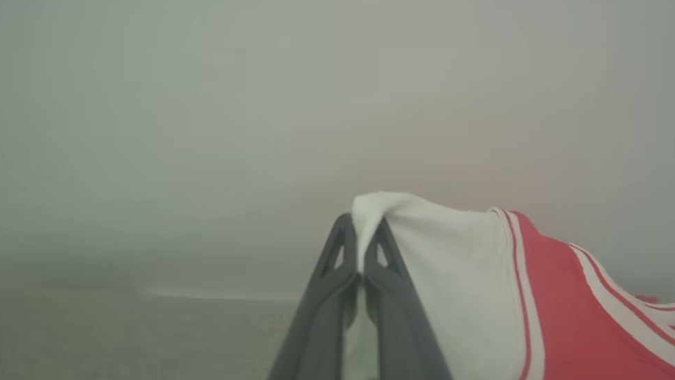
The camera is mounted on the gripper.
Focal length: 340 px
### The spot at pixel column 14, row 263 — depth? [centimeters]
~44.6 cm.

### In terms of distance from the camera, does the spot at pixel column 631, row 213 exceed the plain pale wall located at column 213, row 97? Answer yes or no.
Yes.

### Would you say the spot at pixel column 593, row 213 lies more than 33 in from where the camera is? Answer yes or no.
No.

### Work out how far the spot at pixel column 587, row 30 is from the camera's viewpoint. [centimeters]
~28.9 cm.

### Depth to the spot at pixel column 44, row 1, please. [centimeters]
~29.2 cm.

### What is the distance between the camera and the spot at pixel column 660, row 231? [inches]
~16.2 in.

